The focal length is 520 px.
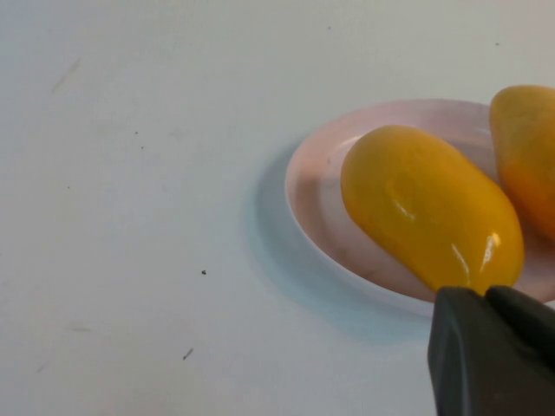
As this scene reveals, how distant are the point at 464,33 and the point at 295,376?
0.384m

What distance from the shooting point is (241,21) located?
54.2 cm

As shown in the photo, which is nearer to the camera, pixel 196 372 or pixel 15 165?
pixel 196 372

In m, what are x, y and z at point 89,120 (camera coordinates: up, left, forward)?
(0.076, 0.146, 0.418)

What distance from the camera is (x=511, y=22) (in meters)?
0.499

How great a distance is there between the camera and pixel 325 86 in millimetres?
433

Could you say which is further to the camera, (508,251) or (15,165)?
(15,165)

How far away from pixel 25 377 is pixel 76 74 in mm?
312

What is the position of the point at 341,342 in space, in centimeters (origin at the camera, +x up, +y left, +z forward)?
(-6.2, -3.2, 25.2)

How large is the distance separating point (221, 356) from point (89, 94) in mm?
294

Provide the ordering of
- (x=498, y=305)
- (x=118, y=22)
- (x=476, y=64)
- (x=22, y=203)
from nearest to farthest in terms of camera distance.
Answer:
(x=498, y=305) → (x=22, y=203) → (x=476, y=64) → (x=118, y=22)

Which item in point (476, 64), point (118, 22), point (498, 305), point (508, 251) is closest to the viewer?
point (498, 305)

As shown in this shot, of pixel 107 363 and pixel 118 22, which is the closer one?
pixel 107 363

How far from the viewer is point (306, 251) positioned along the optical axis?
0.297m

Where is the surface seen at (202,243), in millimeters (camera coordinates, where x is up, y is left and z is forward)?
(-17, 42, 307)

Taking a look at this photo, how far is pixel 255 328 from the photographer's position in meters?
0.261

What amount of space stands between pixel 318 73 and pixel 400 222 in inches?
9.38

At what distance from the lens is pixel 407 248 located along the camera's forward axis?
24.7 centimetres

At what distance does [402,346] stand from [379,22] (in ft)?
1.214

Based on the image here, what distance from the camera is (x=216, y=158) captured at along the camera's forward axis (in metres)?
0.369

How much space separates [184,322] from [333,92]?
9.47 inches

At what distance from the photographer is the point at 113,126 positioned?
0.409 meters

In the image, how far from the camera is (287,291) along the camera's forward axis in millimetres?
277
